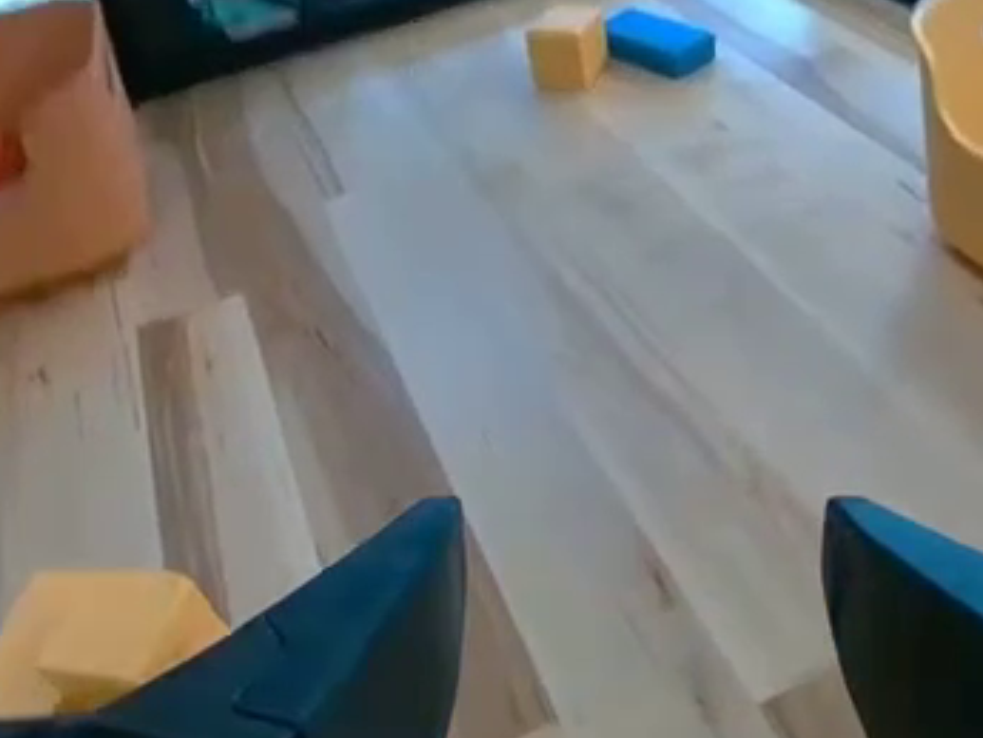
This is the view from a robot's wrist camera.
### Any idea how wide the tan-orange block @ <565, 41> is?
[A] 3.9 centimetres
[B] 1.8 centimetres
[A] 3.9 centimetres

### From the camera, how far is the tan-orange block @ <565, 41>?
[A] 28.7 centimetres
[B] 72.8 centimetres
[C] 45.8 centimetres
[C] 45.8 centimetres

